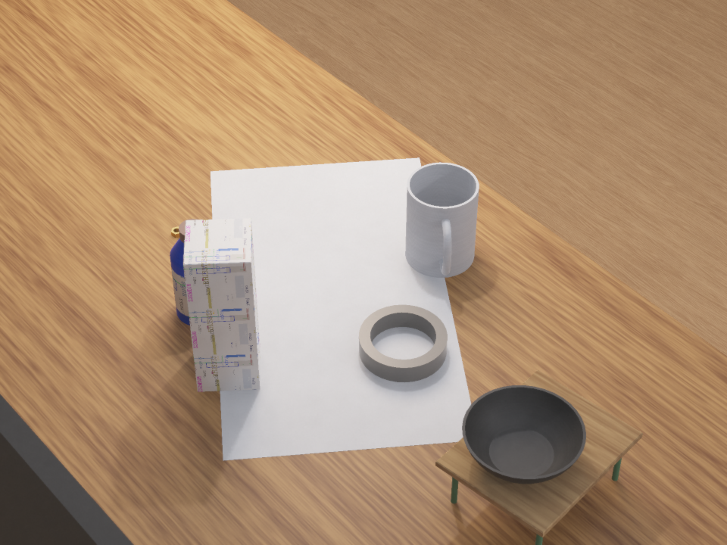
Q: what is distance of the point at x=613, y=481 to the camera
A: Depth: 1.58 metres.
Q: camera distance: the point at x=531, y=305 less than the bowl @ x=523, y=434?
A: no
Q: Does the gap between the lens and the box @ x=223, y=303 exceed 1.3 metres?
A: yes
